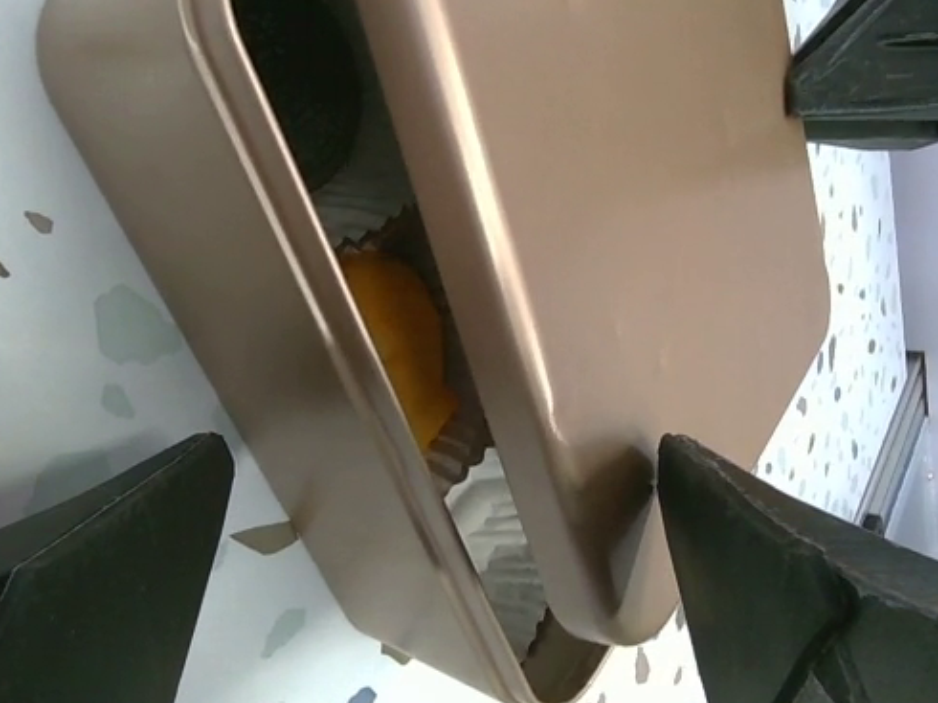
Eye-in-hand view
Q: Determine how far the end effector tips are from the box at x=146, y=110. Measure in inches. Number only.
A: 3.1
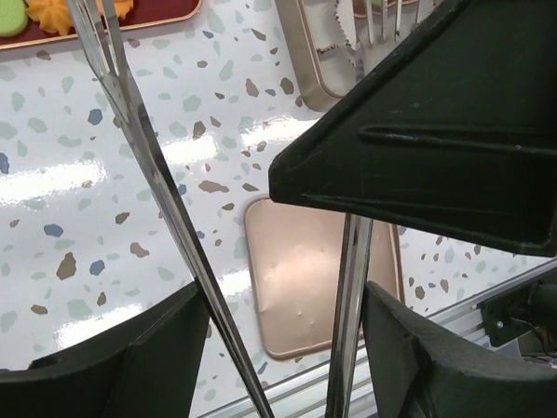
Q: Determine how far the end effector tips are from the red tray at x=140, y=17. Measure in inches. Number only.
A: 13.4
